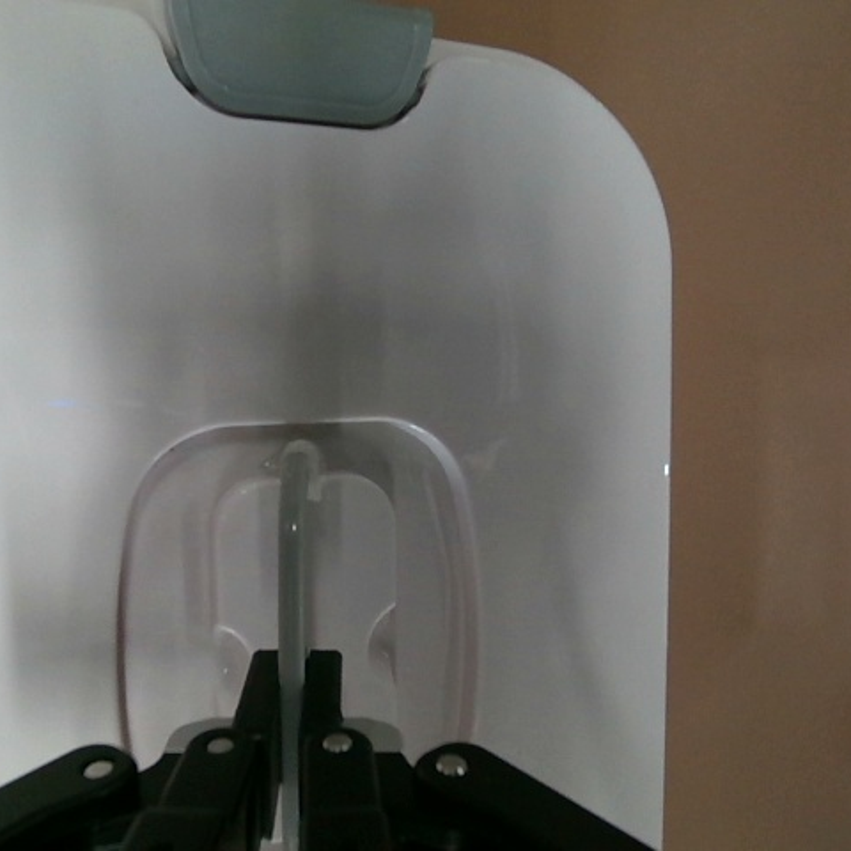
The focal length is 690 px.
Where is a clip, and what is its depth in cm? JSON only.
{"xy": [298, 43], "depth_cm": 17.6}
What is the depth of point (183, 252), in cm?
18.2
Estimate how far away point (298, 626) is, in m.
0.159
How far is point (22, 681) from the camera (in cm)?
17.4
